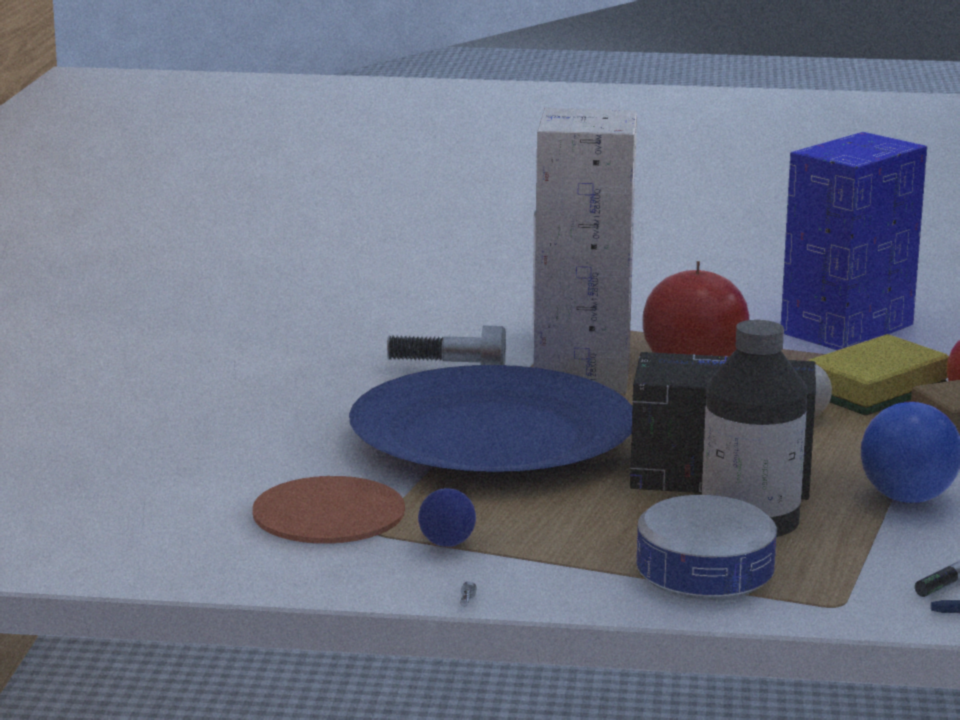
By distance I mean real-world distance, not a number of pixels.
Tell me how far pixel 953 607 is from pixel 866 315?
1.568 ft

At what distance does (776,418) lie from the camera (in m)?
1.358

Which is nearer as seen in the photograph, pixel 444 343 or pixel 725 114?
pixel 444 343

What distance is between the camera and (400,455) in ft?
4.805

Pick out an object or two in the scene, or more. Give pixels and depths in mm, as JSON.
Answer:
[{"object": "sponge", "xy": [880, 372], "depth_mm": 1596}, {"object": "bottle", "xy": [757, 426], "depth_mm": 1358}]

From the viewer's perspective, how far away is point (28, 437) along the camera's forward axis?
1.544 meters

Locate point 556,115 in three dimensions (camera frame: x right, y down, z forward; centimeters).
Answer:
(5.7, -18.2, 160.6)

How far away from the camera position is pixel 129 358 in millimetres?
1698

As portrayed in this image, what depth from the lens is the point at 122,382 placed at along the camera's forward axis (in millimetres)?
1648

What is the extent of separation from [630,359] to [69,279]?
0.516m

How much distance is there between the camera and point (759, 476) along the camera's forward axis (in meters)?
1.370

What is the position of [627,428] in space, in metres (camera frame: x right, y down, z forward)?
(0.103, 0.048, 1.512)

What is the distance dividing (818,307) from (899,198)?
108mm

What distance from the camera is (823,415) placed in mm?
1587

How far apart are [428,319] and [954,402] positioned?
0.467 m

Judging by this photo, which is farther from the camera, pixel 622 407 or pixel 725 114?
pixel 725 114

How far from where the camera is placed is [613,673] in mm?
2630

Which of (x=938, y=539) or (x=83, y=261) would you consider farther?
(x=83, y=261)
